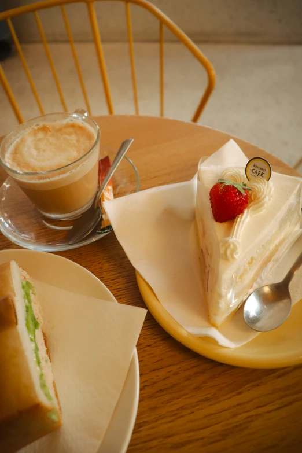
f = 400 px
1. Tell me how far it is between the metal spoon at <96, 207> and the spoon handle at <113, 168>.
approximately 4.1 cm
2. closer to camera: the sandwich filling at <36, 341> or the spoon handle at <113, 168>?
the sandwich filling
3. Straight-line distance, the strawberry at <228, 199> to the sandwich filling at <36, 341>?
approximately 16.4 cm
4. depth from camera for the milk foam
approximately 33.3 cm
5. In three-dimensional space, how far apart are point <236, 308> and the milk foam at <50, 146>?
approximately 19.8 cm
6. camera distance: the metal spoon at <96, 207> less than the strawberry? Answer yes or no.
no
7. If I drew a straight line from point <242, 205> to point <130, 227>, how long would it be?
approximately 8.8 cm
